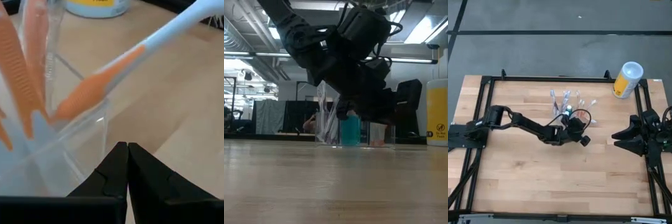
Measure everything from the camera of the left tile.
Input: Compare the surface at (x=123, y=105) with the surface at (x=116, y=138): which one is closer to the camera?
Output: the surface at (x=116, y=138)
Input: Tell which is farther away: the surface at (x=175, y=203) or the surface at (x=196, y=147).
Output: the surface at (x=196, y=147)
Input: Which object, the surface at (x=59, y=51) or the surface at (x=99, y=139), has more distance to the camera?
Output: the surface at (x=59, y=51)
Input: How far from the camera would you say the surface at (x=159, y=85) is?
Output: 241 millimeters
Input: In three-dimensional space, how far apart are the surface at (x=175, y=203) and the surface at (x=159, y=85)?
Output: 197 millimeters
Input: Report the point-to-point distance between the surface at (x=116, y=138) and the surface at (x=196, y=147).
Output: 65 millimeters
